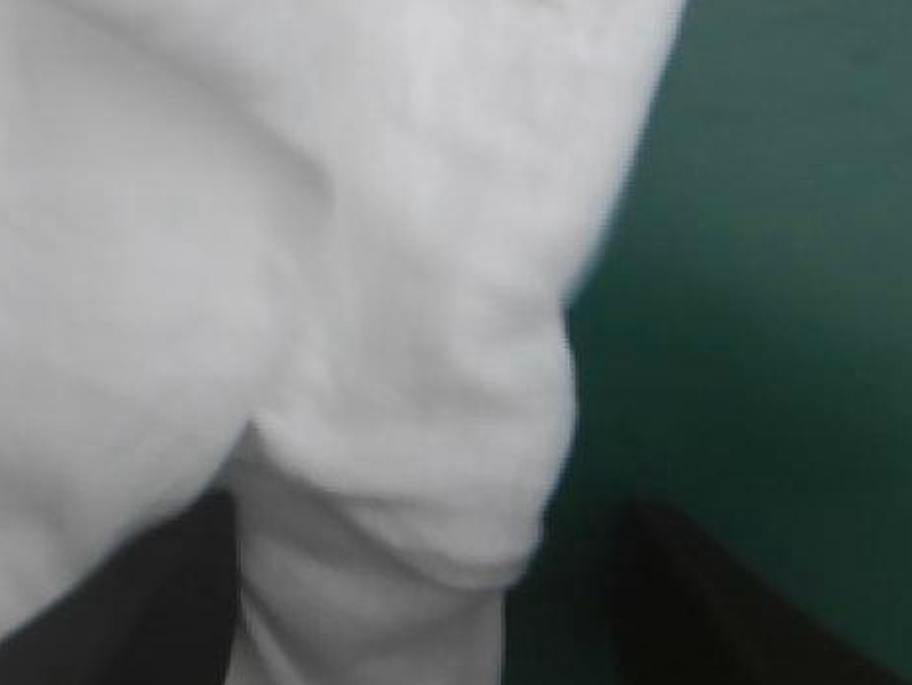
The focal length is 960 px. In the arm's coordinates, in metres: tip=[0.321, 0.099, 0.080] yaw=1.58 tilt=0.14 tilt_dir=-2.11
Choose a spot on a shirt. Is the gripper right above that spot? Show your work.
Shirt: pixel (400, 472)
Spot straight below the gripper: (425, 560)
Error right in the picture ≈ -0.003 m
Error up in the picture ≈ 0.015 m
Picture right, in the arm's axes = (cos(yaw), sin(yaw)) = (cos(1.58), sin(1.58)) = (-0.009, 1.000)
Picture up, in the arm's axes = (-sin(yaw), cos(yaw)) = (-1.000, -0.009)
Move = error right * picture right + error up * picture up = -0.003 * (-0.009, 1.000) + 0.015 * (-1.000, -0.009) = (-0.015, -0.003) m
Goal = tip + move = (0.321, 0.099) + (-0.015, -0.003) = (0.306, 0.096) m
Length of the move = sqrt((-0.015)^2 + (-0.003)^2) = 0.015 m
Lined up (within 0.02 m)? 0.015 < 0.02, so yes
